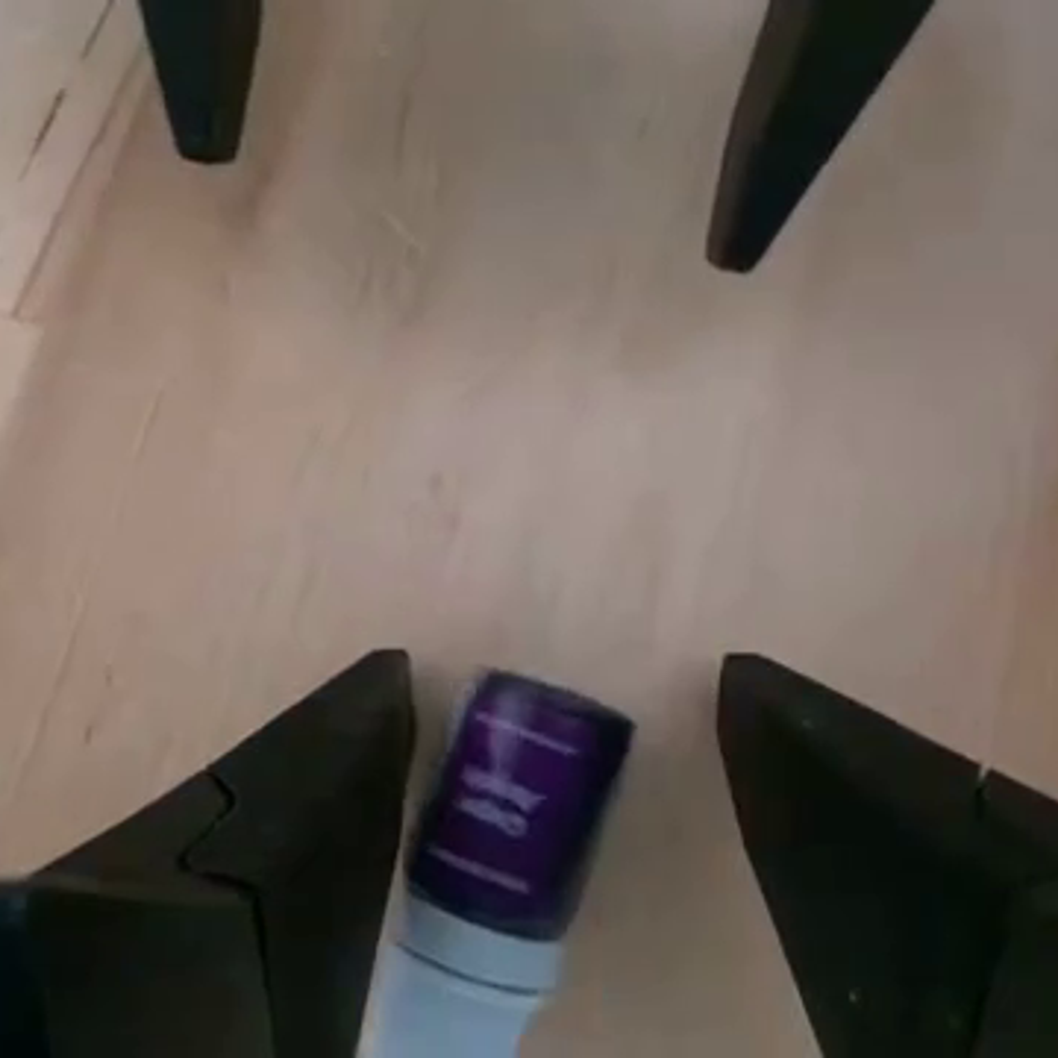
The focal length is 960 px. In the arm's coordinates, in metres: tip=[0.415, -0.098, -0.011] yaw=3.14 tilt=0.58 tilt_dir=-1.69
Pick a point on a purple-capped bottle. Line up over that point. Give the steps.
Purple-capped bottle: pixel (518, 809)
Going straight down, the gripper lands at: (569, 703)
Offset right in the picture ≈ -0.008 m
Offset up in the picture ≈ -0.011 m
Picture right, in the arm's axes = (cos(yaw), sin(yaw)) = (cos(3.14), sin(3.14)) = (-1.000, 0.002)
Picture up, in the arm's axes = (-sin(yaw), cos(yaw)) = (-0.002, -1.000)
Move = offset right · picture right + offset up · picture up = -0.008 · (-1.000, 0.002) + (-0.011) · (-0.002, -1.000) = (0.008, 0.011) m
New position = tip + move = (0.415, -0.098) + (0.008, 0.011) = (0.423, -0.087) m
Length of the move = √(0.008² + 0.011²) = 0.014 m
Already lined up (within 0.02 m)? 0.014 < 0.02, so yes
